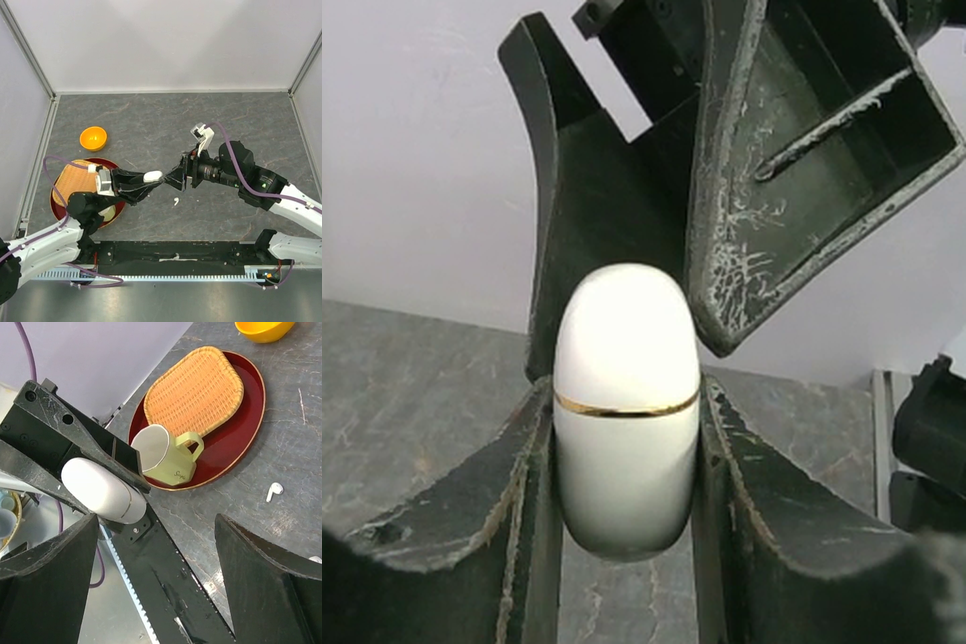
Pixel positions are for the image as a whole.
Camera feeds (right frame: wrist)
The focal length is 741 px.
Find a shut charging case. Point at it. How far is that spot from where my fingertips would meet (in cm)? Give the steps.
Where the fingertips would meet: pixel (633, 395), depth ≈ 14.9 cm
Shut charging case: pixel (626, 394), depth ≈ 10.4 cm
Forward = object depth - fingertip depth = 10.4 - 14.9 = -4.5 cm
Right of the fingertips ≈ -0.1 cm
Down from the fingertips ≈ -0.6 cm
Distance = √(forward² + right² + down²) = √((-4.5)² + (-0.1)² + (-0.6)²) = 4.5 cm
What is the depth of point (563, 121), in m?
0.223
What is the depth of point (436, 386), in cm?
73.1
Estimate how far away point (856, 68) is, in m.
0.172
